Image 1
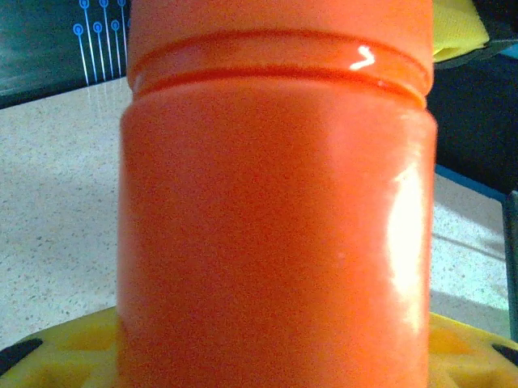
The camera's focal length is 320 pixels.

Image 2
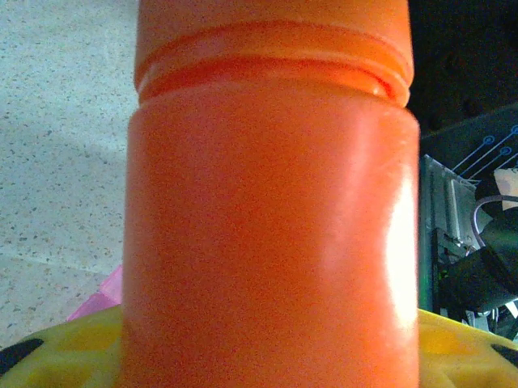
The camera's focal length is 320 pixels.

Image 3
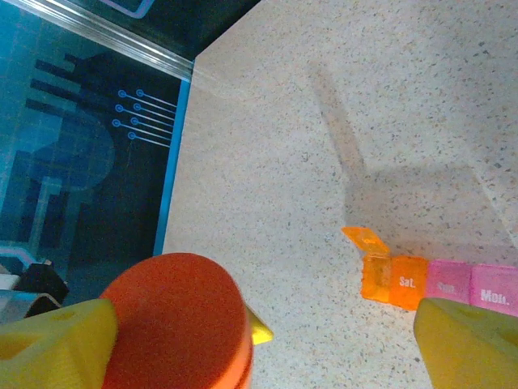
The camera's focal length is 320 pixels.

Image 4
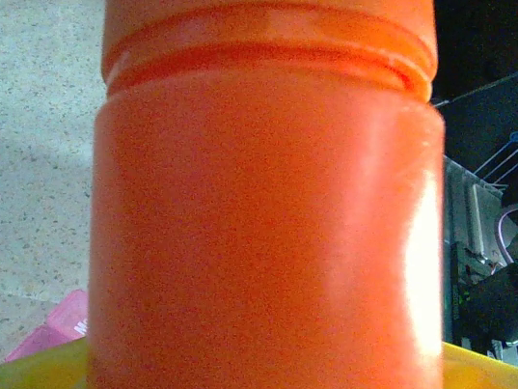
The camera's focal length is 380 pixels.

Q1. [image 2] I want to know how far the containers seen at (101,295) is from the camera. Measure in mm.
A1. 214 mm

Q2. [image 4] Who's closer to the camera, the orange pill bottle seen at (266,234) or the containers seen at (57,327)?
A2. the orange pill bottle

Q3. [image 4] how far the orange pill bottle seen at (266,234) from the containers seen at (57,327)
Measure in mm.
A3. 210 mm

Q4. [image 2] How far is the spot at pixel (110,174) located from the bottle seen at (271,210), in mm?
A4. 299 mm

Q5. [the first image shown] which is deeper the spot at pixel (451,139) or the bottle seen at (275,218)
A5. the spot at pixel (451,139)

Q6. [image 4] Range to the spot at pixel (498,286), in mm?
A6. 362 mm

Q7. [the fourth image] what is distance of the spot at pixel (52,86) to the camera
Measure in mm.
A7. 365 mm

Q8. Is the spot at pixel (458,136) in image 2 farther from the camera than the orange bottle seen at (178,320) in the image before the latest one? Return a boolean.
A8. true

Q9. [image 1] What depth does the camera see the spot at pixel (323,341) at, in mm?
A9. 46 mm

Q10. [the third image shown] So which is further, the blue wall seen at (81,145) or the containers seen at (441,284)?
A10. the blue wall

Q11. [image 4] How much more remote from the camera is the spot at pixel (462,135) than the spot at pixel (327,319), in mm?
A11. 565 mm

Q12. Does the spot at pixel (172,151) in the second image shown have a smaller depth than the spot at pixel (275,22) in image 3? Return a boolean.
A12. true

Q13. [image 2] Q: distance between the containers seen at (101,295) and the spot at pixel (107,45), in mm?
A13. 371 mm

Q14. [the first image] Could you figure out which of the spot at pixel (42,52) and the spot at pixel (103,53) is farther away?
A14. the spot at pixel (103,53)

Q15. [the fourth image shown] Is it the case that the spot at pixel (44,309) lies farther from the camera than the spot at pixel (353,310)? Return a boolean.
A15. true

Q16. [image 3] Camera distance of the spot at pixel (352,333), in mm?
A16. 298 mm

